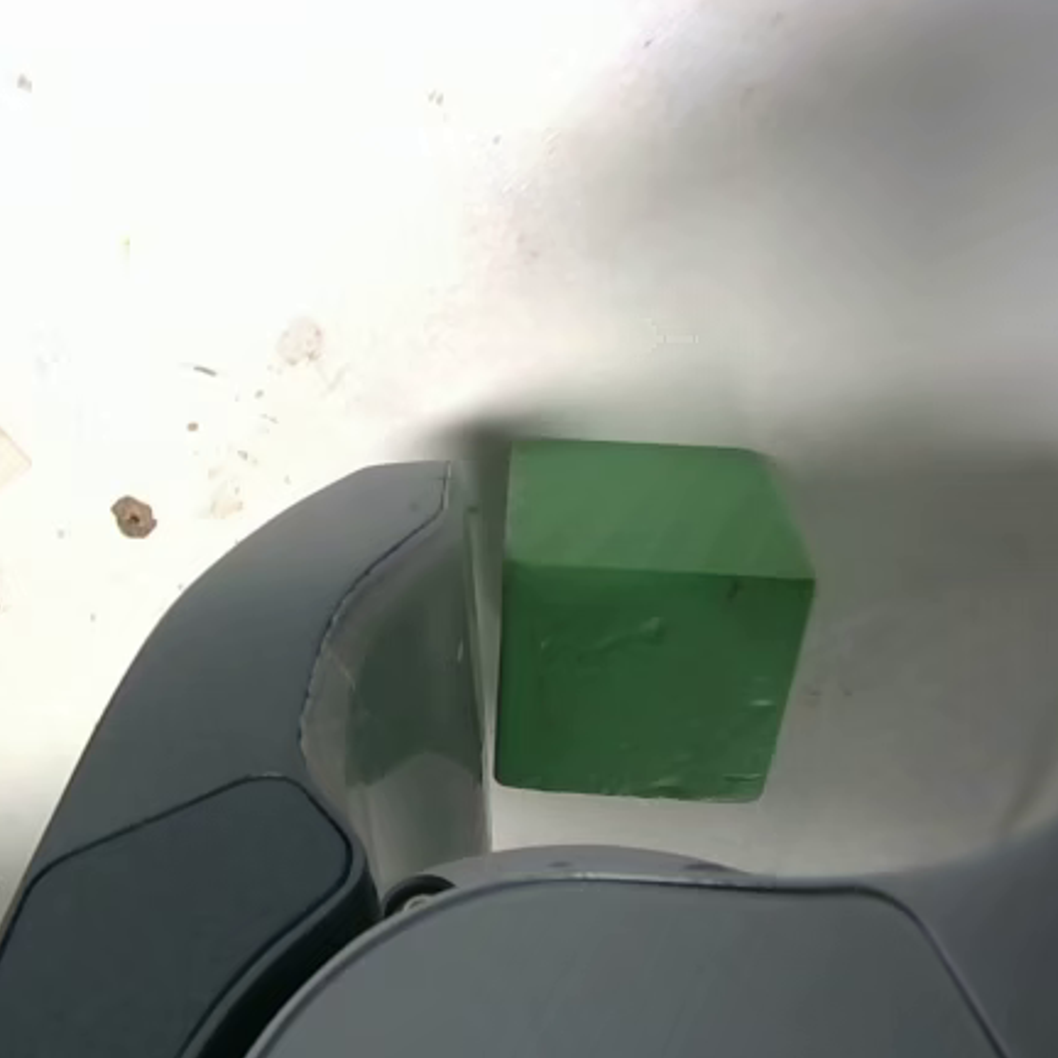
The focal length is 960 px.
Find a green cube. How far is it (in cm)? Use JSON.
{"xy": [655, 596], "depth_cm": 12.1}
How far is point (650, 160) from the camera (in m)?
0.13
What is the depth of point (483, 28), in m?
0.13
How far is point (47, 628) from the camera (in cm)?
18.6
